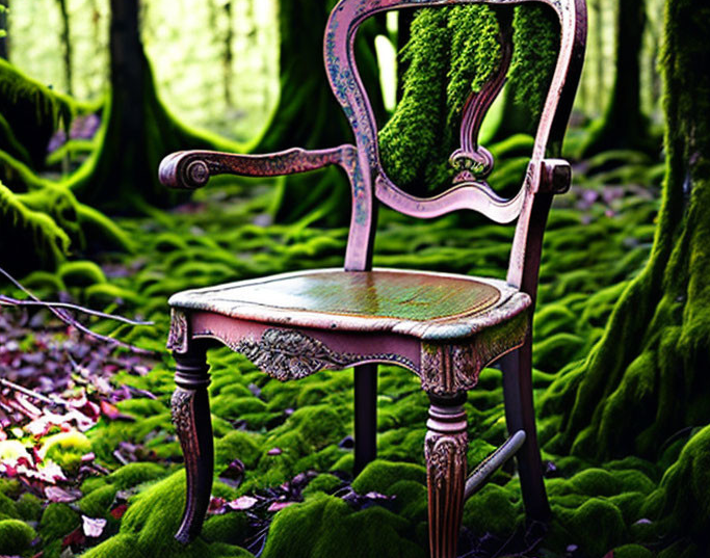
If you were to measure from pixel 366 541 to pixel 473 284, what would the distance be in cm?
69

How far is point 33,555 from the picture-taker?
209 centimetres

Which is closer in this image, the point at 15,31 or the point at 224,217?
the point at 224,217

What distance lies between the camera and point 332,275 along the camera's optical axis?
219 centimetres

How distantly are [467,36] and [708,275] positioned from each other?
102cm

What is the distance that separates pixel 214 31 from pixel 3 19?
7.58m

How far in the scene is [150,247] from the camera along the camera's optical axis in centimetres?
495

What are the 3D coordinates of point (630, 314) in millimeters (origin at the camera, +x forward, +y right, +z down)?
(2570, 887, 114)

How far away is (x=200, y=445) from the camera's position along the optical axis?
6.55 ft

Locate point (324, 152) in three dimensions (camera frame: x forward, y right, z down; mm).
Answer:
(2238, -85, -356)

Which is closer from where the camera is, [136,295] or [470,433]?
[470,433]

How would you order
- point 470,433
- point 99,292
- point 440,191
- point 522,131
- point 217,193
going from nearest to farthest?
1. point 440,191
2. point 470,433
3. point 99,292
4. point 522,131
5. point 217,193

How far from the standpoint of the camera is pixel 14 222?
4.02m

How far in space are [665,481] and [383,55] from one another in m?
4.59

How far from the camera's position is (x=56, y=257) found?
4.38 m

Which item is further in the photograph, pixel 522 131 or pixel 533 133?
pixel 522 131

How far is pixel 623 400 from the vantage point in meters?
2.45

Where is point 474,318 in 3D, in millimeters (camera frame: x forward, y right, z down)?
(1640, 245, 81)

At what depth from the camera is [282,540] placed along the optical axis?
198 cm

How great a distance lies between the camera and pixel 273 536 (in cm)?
199

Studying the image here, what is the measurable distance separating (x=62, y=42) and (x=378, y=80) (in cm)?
641

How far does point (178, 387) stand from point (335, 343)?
544 mm

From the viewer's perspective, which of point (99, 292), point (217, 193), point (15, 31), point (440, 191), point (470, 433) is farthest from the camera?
point (15, 31)
